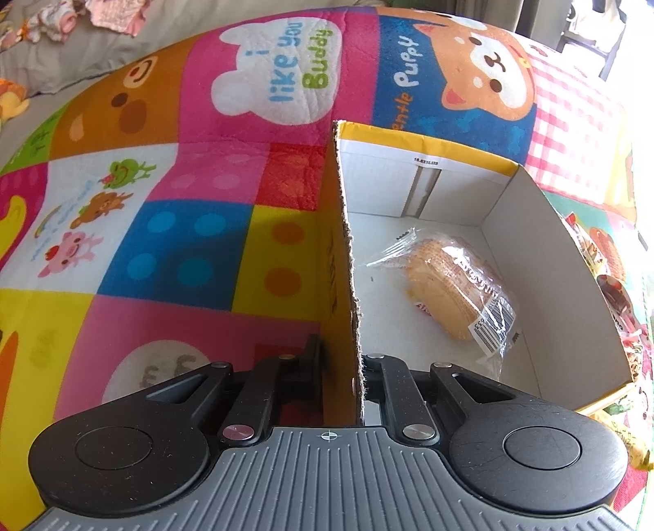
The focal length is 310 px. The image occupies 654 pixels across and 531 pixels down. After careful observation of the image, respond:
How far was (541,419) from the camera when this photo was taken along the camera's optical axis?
5.4cm

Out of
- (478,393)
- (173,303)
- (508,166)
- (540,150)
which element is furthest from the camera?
(540,150)

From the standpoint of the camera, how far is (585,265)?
0.137m

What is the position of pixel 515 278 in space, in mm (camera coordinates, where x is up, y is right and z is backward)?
(-6, 137, -199)

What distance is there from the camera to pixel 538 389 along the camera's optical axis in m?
0.157

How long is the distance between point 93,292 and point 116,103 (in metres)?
0.227

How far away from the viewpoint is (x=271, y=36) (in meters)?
0.243

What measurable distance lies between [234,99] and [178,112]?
0.061m

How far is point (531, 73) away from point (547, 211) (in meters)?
0.244

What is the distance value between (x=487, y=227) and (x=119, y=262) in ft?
0.951

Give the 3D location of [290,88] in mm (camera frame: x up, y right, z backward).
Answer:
(179, -41, -259)

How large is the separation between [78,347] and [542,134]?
0.493 metres

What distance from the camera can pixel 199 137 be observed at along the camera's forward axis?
0.885 ft

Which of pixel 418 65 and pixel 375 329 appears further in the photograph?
pixel 418 65

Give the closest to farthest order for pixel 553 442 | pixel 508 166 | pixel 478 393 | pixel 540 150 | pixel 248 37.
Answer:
pixel 553 442 → pixel 478 393 → pixel 508 166 → pixel 248 37 → pixel 540 150

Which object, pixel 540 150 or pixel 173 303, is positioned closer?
pixel 173 303

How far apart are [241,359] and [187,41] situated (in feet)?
1.156

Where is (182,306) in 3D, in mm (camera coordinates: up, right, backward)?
(-22, -90, -167)

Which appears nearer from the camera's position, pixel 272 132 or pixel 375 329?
pixel 375 329

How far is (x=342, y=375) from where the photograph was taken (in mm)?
99

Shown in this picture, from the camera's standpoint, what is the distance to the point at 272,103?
265 mm

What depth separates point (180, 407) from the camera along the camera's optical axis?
0.064 m

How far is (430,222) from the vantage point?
236 millimetres
